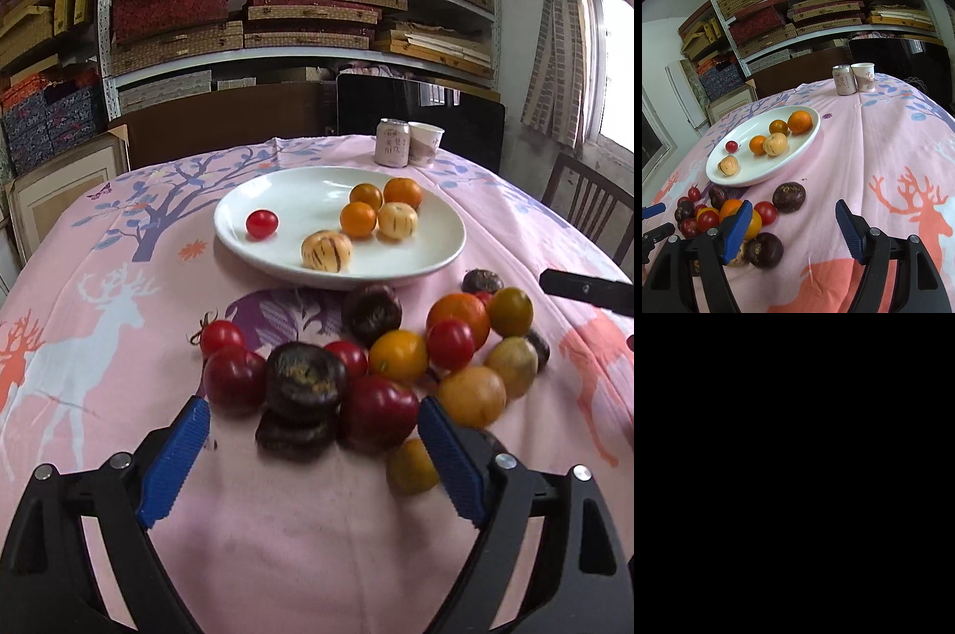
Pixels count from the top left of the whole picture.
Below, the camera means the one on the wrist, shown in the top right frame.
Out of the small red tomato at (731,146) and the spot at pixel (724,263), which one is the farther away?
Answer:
The small red tomato at (731,146) is further.
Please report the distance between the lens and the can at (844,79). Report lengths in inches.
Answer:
Approximately 14.9 inches.
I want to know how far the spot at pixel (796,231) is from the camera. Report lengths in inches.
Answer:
5.9 inches, roughly.
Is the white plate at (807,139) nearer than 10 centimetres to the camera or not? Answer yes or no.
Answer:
No.
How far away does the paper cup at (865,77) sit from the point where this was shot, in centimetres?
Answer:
Its depth is about 35.3 centimetres.
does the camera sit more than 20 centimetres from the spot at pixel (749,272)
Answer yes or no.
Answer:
No.
